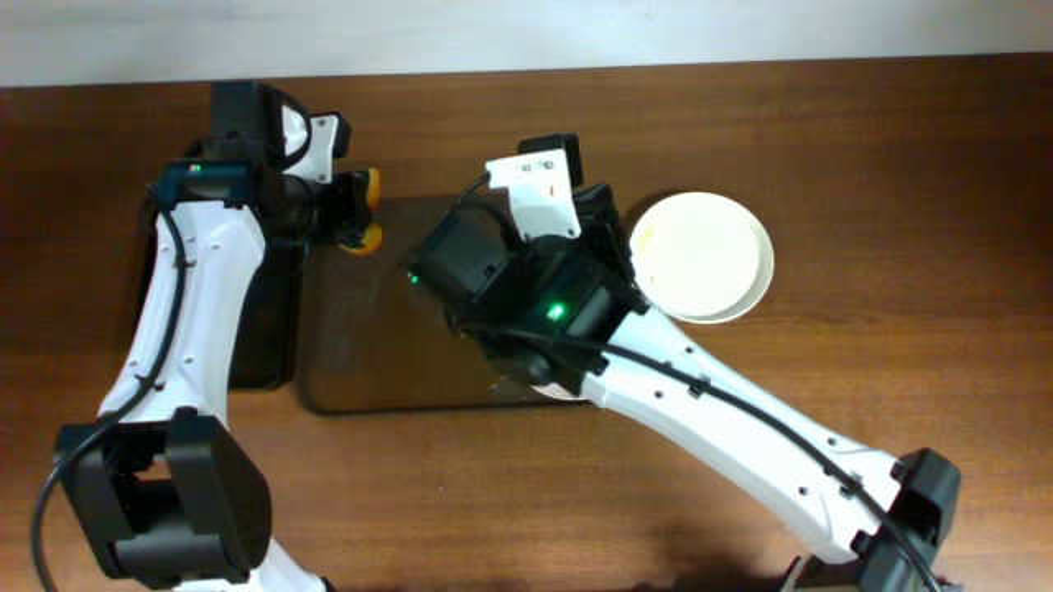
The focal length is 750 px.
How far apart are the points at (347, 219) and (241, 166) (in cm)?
16.9
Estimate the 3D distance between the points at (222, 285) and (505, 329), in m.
0.201
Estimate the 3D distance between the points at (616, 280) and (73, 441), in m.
0.332
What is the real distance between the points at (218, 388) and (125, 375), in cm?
5.4
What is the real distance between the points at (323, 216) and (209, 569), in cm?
34.6
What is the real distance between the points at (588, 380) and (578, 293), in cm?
5.4
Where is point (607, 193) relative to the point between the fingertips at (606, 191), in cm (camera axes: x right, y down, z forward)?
0.0, 0.3, -1.0
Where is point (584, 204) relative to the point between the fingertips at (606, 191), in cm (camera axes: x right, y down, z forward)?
-2.5, 2.1, -7.4
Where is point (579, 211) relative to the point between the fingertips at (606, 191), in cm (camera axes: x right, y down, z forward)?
-2.9, 2.7, -8.1
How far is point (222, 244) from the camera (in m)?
0.525
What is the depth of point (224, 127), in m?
0.622
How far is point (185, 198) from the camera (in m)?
0.548
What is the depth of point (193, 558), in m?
0.465
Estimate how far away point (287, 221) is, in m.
0.668
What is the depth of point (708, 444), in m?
0.437
